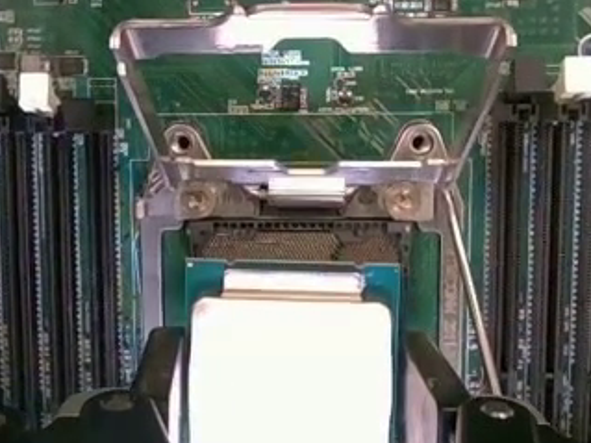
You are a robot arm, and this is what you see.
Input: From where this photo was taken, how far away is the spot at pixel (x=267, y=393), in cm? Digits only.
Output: 14.3
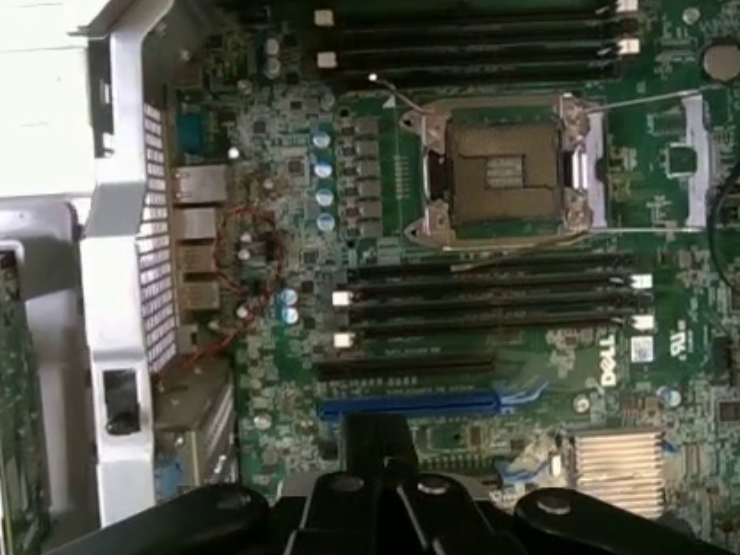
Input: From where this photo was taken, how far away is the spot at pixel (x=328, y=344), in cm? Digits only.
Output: 36.5
